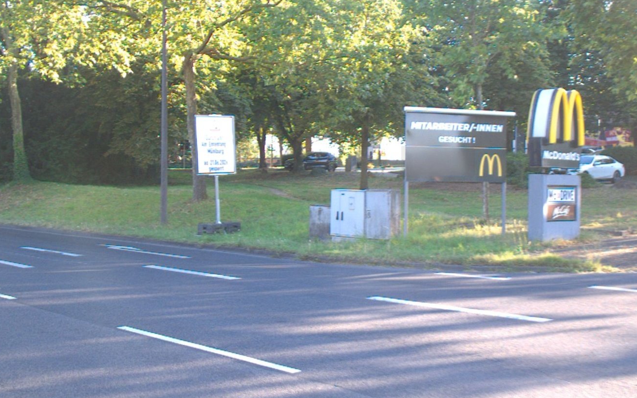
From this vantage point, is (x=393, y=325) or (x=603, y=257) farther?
(x=603, y=257)

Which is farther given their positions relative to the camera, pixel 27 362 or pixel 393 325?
pixel 393 325

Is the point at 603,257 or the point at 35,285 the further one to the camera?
the point at 603,257

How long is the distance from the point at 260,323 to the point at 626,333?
3974 millimetres

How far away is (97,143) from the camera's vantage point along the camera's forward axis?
46.5 metres

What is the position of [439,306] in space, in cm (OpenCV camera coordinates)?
(158, 133, 1030)

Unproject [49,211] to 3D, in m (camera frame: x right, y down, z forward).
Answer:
(-11.32, 0.48, 33.22)

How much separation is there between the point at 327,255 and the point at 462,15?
7973 millimetres

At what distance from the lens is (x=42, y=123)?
45.0 metres

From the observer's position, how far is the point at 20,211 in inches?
1358

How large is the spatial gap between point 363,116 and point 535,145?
1532 cm

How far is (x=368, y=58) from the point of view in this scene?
2814 cm

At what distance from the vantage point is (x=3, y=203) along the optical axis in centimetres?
3876

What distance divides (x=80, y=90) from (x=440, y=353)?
41.3 m

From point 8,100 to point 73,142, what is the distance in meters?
4.25

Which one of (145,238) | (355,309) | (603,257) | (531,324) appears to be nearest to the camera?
(531,324)

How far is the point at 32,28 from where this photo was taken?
32.6 meters

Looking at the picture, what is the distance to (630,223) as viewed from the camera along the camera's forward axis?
2031cm

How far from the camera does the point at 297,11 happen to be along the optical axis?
22.1 metres

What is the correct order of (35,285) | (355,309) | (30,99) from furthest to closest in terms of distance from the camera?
1. (30,99)
2. (35,285)
3. (355,309)

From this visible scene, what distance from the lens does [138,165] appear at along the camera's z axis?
51256 mm

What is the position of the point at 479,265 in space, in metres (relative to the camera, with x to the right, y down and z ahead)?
(3.11, 1.22, 15.11)

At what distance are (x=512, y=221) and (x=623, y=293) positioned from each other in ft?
31.0
